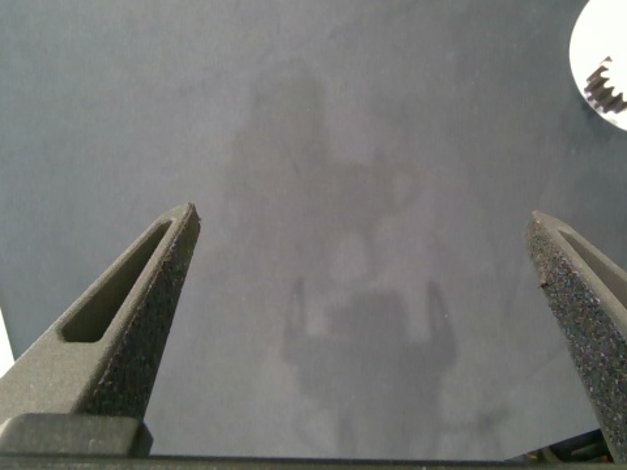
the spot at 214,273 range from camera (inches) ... 14.0
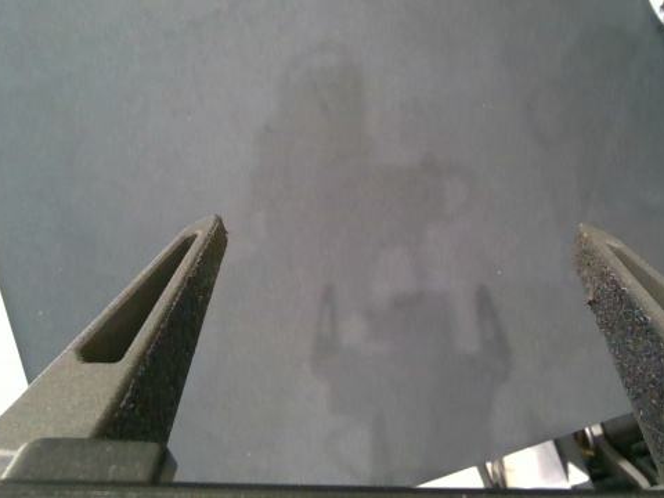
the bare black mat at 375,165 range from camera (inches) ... 12.7
